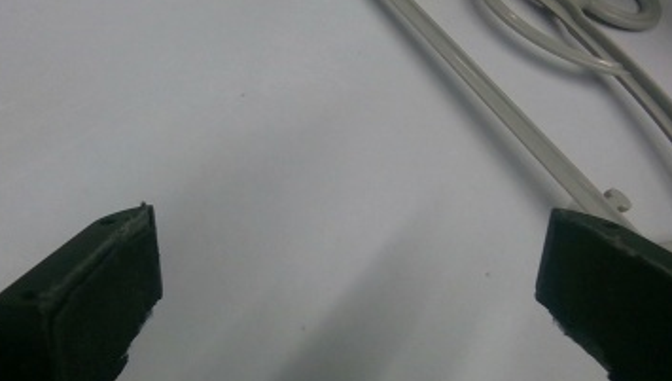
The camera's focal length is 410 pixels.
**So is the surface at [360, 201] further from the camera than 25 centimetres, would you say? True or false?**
False.

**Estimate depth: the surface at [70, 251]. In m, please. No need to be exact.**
0.07 metres.

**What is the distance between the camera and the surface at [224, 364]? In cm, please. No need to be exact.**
13 centimetres.

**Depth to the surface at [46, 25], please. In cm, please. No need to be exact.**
19 centimetres.

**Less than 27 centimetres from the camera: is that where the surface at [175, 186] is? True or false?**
True.

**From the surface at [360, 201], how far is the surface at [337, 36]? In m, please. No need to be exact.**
0.10 metres.

